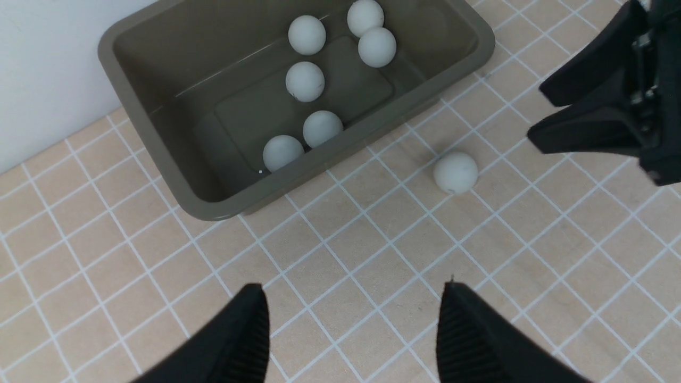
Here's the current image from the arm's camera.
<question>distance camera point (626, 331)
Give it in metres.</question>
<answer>0.406 metres</answer>
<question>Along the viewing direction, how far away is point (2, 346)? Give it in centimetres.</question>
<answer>42.3 centimetres</answer>
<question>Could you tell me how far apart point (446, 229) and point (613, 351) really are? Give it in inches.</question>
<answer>6.6 inches</answer>
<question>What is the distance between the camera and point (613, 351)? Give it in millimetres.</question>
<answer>400 millimetres</answer>
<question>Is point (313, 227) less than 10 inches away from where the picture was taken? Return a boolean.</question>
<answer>false</answer>
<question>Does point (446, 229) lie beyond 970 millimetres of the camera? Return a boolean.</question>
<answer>false</answer>
